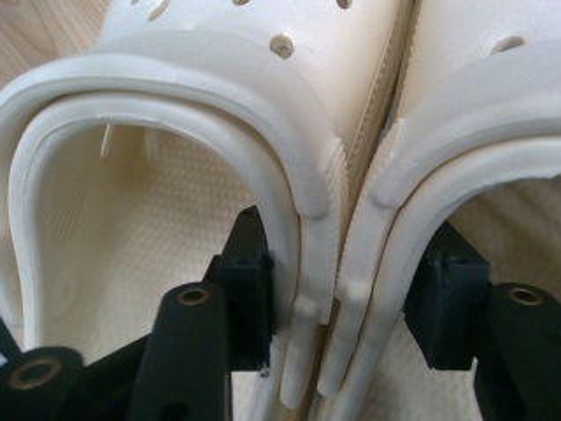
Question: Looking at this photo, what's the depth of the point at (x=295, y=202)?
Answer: 7.7 centimetres.

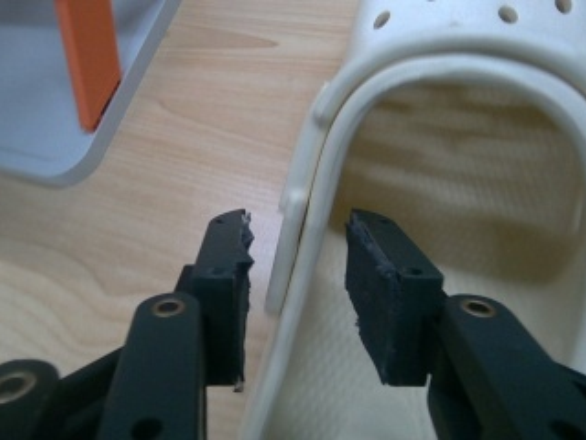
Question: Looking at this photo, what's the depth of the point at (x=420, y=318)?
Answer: 7.7 centimetres.

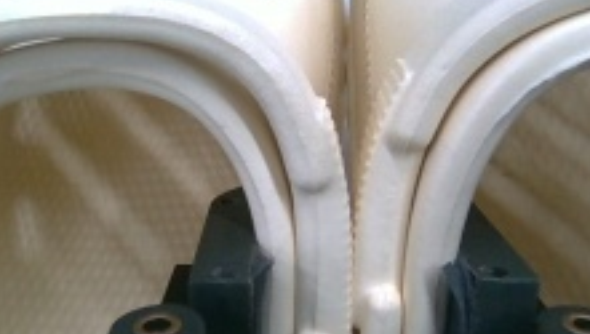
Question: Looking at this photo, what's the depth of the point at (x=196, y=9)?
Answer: 7.8 centimetres.

